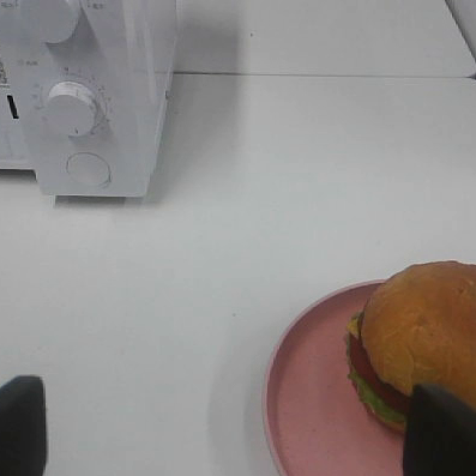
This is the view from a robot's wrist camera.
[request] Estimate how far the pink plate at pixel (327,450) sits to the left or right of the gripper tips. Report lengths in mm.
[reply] 61 mm right.
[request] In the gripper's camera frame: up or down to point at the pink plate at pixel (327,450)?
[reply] Down.
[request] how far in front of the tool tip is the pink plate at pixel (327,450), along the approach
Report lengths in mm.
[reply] 194 mm.
